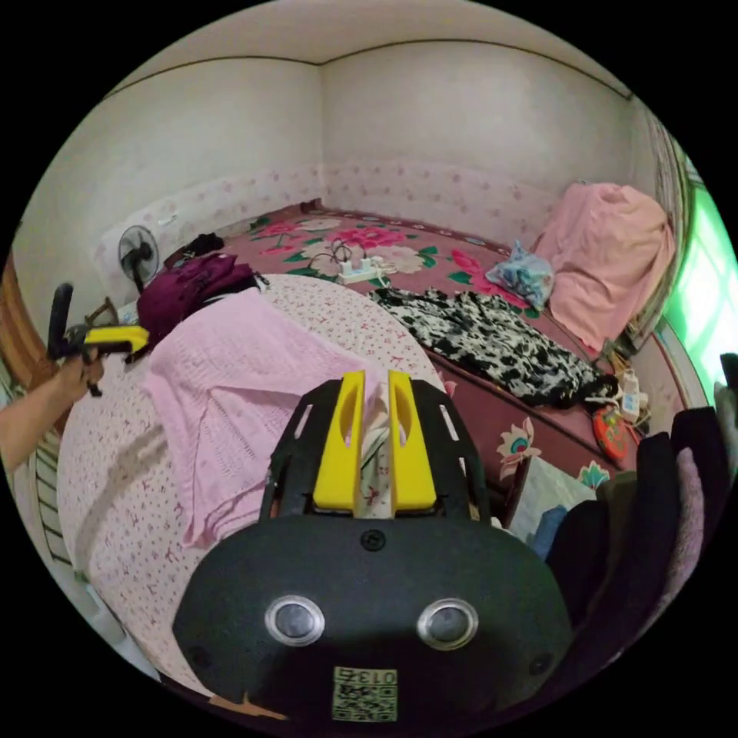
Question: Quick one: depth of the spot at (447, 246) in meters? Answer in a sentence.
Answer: The camera's distance to the spot at (447, 246) comes out to 1.43 m.

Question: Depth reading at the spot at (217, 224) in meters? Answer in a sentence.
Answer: Measured from the camera, the spot at (217, 224) is 1.51 m away.

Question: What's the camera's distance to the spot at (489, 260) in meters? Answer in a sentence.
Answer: The spot at (489, 260) appears at a camera distance of 1.31 m.

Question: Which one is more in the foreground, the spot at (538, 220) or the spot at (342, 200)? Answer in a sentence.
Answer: Weighing the spot at (538, 220) against the spot at (342, 200) for camera distance, the nearer is the spot at (538, 220).

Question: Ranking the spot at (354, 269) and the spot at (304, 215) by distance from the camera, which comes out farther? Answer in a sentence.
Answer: Between the spot at (354, 269) and the spot at (304, 215), the greater distance from the camera belongs to the spot at (304, 215).

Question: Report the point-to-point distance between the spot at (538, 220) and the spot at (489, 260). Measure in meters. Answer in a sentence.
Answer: The 3D distance between the spot at (538, 220) and the spot at (489, 260) comes to 0.86 m.

